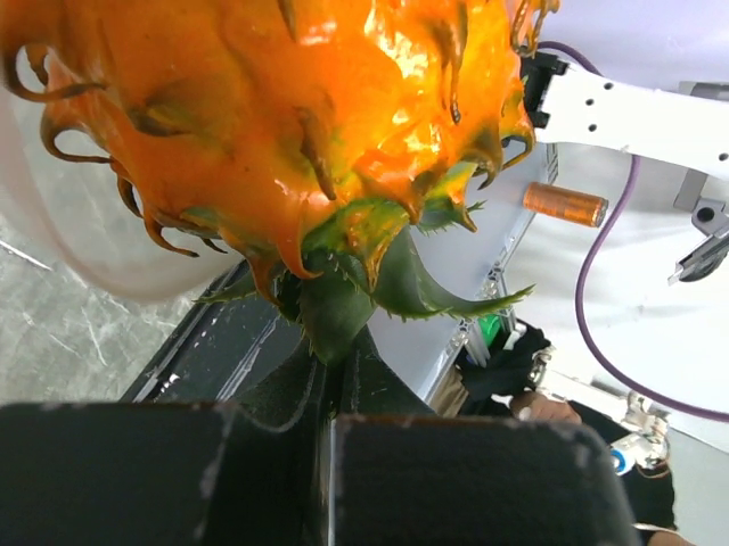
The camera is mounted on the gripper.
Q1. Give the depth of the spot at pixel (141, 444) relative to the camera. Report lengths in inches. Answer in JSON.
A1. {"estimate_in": 1.3}

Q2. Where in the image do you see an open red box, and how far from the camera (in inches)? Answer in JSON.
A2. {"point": null, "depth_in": null}

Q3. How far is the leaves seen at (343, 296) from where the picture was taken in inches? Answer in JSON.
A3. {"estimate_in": 4.1}

